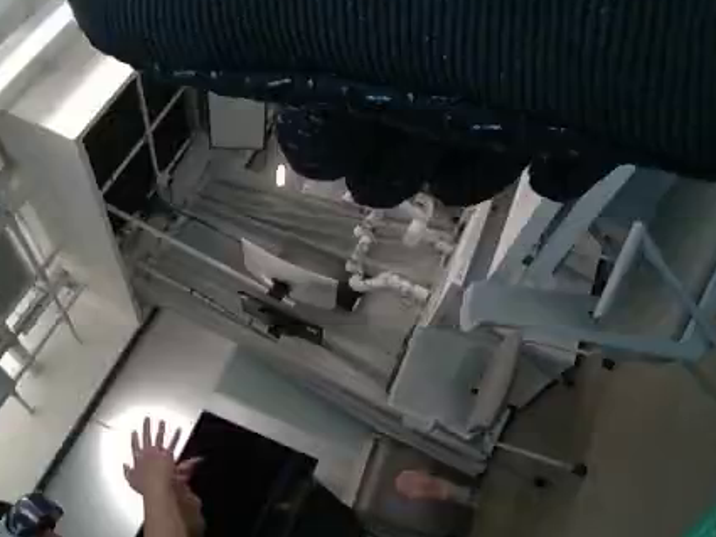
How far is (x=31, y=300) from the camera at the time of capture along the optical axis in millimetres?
4188

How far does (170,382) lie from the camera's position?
4344mm

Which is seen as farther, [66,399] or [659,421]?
[66,399]

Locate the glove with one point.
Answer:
[555,19]

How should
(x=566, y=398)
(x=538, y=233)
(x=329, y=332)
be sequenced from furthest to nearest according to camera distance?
1. (x=329, y=332)
2. (x=566, y=398)
3. (x=538, y=233)

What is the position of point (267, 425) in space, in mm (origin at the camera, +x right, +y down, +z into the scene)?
(-568, 983, 4276)

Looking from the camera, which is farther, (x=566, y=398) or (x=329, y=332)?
(x=329, y=332)

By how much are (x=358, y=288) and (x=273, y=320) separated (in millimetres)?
559

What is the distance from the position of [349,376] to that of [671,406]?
2.29 metres

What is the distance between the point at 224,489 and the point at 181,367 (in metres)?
0.89

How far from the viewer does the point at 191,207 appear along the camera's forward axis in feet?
14.96

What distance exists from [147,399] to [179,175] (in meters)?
1.50

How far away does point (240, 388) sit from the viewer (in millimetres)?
4355

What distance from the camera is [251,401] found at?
4.33 metres

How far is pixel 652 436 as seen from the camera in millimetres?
2209

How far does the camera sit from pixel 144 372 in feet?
14.30

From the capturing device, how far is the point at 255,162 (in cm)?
466.1

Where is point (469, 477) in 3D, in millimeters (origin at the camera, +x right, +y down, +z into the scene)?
(693, 1300, 4188)
